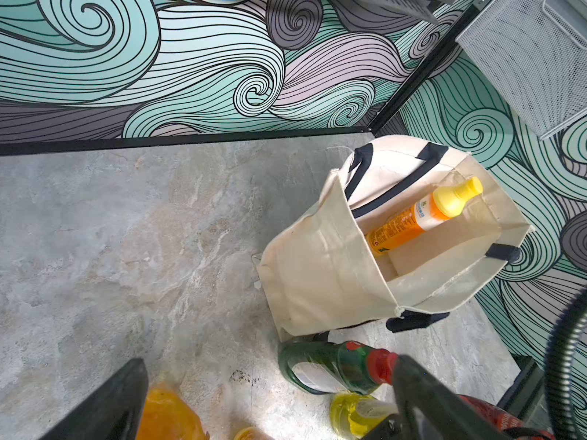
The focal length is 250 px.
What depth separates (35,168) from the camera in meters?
0.352

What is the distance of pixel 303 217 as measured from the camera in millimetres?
319

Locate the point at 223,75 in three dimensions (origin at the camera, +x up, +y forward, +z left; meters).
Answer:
(0.262, 0.472, 0.137)

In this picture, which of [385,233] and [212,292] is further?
[385,233]

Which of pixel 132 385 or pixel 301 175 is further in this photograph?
pixel 301 175

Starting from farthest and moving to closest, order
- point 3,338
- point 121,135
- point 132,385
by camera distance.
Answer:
point 121,135 > point 3,338 > point 132,385

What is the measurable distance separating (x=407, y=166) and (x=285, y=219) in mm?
243

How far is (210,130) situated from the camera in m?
0.559

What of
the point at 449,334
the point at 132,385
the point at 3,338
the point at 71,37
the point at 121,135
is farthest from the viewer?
the point at 449,334

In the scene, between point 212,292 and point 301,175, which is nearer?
point 212,292

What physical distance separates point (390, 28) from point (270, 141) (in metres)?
0.352

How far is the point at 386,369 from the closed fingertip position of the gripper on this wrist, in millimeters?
205

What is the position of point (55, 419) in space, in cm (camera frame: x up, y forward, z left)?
(-21.8, 25.6, 27.7)

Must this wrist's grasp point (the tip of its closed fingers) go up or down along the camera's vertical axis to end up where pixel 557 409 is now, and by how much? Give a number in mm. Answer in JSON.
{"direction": "down", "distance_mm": 29}

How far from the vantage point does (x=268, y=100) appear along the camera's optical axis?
1.899 ft

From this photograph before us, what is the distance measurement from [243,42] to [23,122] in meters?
0.382

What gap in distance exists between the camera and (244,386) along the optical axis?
359 mm

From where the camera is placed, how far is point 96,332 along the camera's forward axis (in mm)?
305

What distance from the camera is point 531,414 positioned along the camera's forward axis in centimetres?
60.1

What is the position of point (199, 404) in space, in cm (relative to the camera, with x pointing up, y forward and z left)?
(-23.9, 32.5, 13.0)

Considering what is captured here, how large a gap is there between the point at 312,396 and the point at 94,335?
335 mm

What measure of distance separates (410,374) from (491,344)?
751 mm

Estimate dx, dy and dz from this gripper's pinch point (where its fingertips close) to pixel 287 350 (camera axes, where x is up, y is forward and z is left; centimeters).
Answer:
(-13.8, 28.7, 0.2)

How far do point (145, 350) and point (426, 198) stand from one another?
515 mm

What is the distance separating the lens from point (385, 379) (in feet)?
0.824

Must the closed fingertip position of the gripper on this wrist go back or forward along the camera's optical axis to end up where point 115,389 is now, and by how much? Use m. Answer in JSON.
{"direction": "back", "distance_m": 0.024}

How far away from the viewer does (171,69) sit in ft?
1.350
